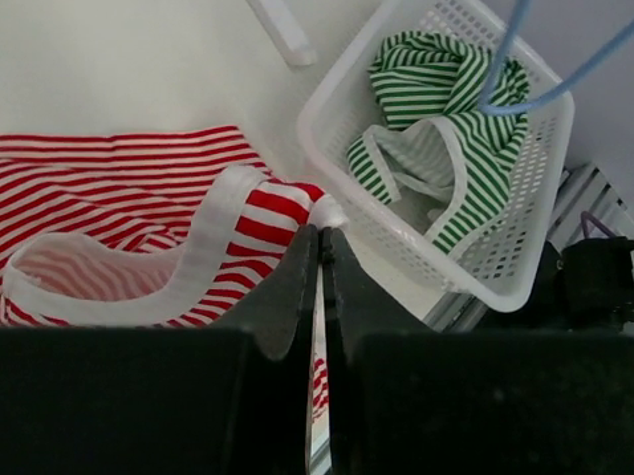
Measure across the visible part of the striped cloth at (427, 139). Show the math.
Physical size ≈ 15.0 cm
Edge pixels: (374, 125), (513, 164)
Size in the image = √((513 − 374)² + (164 − 125)²) = 144 px
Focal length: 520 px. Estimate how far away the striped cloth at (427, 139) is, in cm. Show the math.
Distance = focal length × physical size ÷ size in the image = 520 × 15.0 ÷ 144 = 54.2 cm
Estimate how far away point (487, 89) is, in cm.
50.8
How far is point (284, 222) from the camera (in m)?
0.156
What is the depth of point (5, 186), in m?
0.373
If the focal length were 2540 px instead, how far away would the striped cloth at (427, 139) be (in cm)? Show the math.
Distance = focal length × physical size ÷ size in the image = 2540 × 15.0 ÷ 144 = 264.6 cm
